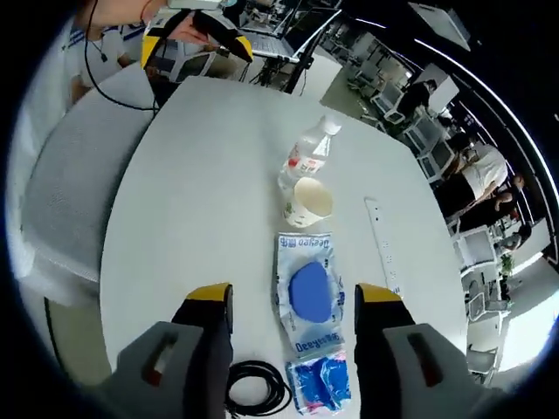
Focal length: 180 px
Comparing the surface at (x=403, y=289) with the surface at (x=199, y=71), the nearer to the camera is the surface at (x=403, y=289).
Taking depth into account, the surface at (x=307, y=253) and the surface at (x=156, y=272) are 10.1 inches apart.
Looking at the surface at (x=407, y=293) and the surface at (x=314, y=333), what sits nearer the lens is the surface at (x=314, y=333).
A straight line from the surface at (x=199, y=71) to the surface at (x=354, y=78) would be 156.4 inches long.
